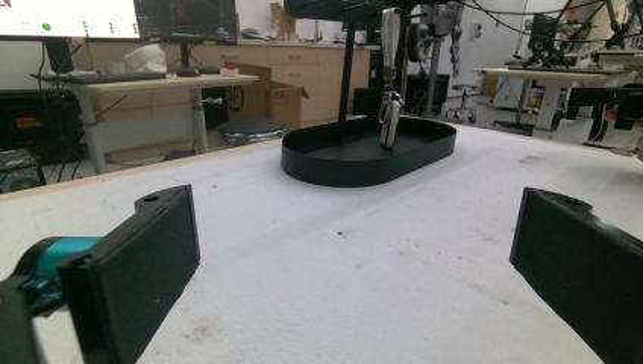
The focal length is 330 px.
> Point to the tray floor.
(346, 152)
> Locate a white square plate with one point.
The camera can't see the white square plate from here.
> Is point (184, 137) nearer the camera than point (407, 191) is? Reply YES or NO.
NO.
